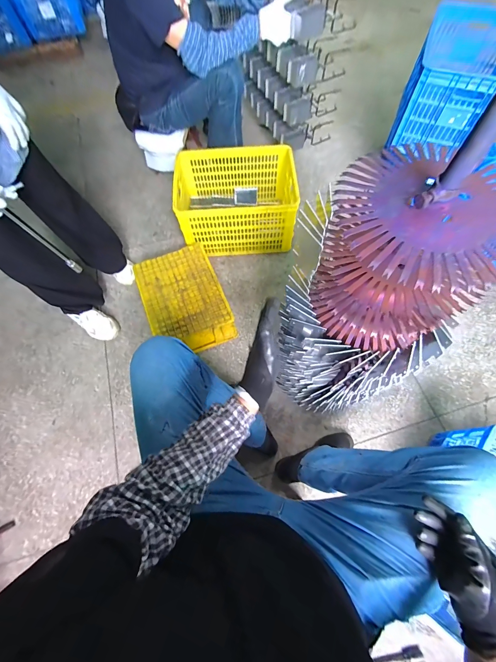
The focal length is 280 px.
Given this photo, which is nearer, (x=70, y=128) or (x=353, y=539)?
(x=353, y=539)

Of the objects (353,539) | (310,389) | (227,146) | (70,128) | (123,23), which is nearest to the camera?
(353,539)

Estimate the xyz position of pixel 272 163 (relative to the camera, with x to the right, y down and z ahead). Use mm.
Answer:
(97, -661, 1117)

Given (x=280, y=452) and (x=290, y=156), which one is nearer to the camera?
(x=280, y=452)

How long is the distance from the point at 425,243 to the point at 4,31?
1.994 metres

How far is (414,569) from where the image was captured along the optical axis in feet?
1.386

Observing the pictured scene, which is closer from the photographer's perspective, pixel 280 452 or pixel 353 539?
pixel 353 539

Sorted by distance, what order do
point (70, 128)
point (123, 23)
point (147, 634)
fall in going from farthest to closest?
point (70, 128)
point (123, 23)
point (147, 634)

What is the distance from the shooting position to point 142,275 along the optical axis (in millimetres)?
999

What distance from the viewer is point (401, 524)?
47.1cm

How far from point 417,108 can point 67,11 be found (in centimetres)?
160.9

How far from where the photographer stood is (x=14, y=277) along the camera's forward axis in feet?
2.615

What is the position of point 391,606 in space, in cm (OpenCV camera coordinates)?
(21.9, 42.1, 40.4)

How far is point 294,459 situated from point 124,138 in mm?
1638

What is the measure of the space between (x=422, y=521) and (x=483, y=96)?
1.119 m

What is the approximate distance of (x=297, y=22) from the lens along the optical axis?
2.840ft

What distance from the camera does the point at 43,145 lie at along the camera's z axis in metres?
1.214

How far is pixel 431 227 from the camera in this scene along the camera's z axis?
13.02 inches

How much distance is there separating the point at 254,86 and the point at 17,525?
181.7 cm

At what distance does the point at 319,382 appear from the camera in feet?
2.300

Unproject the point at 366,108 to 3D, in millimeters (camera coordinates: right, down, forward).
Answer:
(513, -954, 1222)

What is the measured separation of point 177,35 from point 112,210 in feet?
2.122

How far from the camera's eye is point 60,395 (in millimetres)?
947
